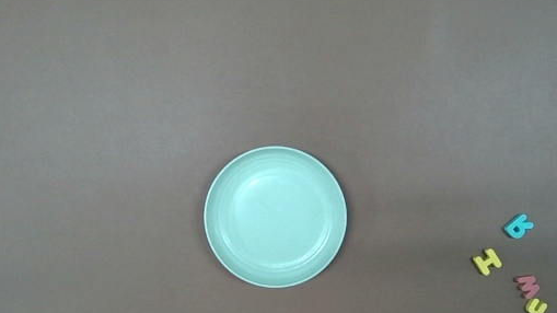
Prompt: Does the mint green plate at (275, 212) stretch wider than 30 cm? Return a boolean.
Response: false

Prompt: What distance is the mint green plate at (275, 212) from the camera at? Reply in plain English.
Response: The mint green plate at (275, 212) sits 0.614 m from the camera.

